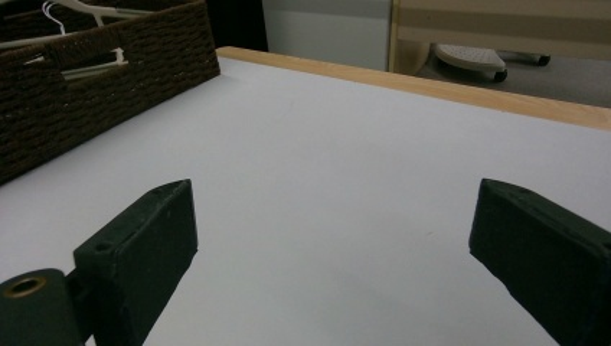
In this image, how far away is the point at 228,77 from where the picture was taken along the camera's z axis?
53.6cm

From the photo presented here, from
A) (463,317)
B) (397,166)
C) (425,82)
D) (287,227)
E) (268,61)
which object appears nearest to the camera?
(463,317)

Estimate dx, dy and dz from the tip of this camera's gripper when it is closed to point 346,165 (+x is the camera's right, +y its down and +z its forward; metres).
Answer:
(0.034, -0.015, 0.213)

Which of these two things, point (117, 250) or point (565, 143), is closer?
point (117, 250)

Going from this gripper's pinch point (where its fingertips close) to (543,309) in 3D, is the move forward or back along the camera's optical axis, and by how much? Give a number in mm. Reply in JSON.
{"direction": "back", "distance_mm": 39}

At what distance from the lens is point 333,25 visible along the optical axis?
1.529m

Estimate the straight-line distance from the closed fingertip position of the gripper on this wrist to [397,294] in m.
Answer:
0.138

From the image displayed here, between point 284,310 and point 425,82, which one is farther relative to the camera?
point 425,82

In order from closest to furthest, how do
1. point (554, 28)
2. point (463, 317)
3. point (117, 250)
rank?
point (117, 250)
point (463, 317)
point (554, 28)

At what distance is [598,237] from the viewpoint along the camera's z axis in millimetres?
64

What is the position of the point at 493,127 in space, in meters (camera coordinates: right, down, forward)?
(0.211, -0.051, 0.348)

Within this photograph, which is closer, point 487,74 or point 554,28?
point 554,28

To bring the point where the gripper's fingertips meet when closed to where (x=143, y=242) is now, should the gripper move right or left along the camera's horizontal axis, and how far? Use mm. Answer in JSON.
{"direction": "left", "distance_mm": 44}

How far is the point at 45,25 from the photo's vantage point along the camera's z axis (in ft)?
1.745

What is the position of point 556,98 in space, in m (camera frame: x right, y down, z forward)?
(1.204, -0.354, 1.484)

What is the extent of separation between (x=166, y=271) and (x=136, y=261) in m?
0.013

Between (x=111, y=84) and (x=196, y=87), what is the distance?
13.3 centimetres

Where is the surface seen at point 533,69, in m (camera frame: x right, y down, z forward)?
(1.276, -0.573, 1.730)

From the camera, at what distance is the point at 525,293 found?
3.08 inches

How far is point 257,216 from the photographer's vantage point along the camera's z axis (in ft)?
0.922

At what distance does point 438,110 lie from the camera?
0.388 meters

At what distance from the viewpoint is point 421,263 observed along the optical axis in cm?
23.0

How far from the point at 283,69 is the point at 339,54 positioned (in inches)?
46.32

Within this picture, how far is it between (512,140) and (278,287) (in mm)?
283

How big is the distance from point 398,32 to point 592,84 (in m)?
1.030

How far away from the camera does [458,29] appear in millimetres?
1283

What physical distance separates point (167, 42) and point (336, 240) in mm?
386
